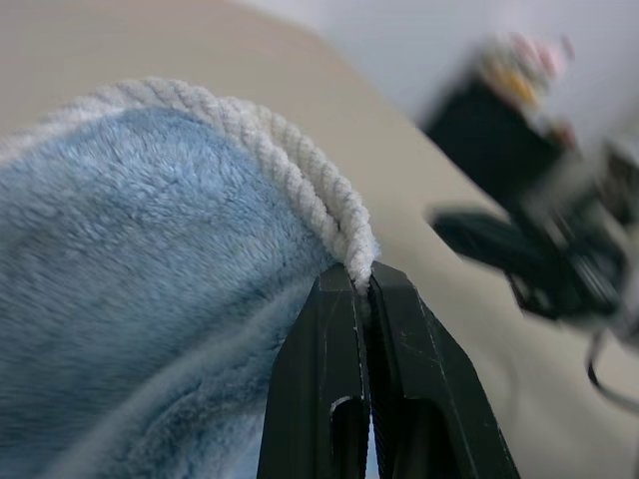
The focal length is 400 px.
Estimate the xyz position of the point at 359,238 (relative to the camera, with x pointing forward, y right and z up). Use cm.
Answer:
(9.1, 0.9, 0.1)

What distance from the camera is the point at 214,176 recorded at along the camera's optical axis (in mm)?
97

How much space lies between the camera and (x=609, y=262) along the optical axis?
196 millimetres

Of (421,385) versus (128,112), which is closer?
(421,385)

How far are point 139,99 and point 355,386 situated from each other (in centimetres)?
7.9

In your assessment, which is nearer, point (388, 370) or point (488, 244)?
point (388, 370)

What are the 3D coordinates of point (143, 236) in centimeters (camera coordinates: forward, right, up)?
(9.3, -4.2, 0.1)

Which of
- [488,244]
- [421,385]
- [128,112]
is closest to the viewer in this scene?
[421,385]

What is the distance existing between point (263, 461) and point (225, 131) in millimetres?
73

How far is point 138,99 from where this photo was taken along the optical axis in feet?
0.298

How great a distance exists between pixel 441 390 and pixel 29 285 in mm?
91

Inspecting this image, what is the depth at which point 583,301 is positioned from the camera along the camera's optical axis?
0.681 ft

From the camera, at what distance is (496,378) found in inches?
10.87

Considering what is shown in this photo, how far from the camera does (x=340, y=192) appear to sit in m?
0.098

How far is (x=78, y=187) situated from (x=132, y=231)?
0.015m

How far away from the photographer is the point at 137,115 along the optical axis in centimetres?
8.9

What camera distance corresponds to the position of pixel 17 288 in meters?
0.088

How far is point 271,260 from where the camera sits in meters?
0.103

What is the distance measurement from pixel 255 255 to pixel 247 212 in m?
0.012

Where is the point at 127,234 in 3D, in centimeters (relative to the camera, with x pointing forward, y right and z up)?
(9.1, -4.5, 0.2)

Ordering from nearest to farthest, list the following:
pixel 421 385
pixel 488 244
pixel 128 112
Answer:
1. pixel 421 385
2. pixel 128 112
3. pixel 488 244

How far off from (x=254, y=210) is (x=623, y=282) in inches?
8.00
